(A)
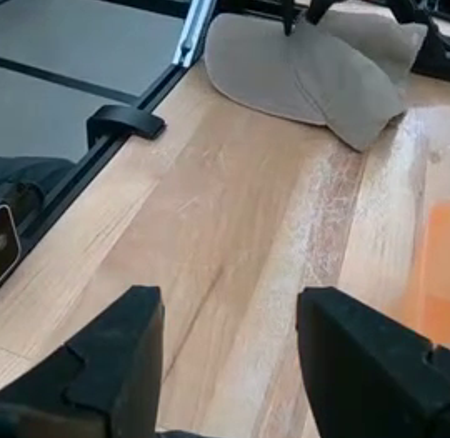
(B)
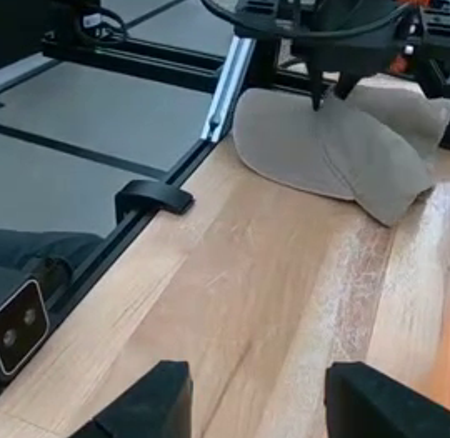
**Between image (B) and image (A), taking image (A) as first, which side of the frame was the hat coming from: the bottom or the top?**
The top.

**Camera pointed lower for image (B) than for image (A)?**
No.

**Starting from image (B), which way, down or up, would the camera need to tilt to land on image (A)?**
Down.

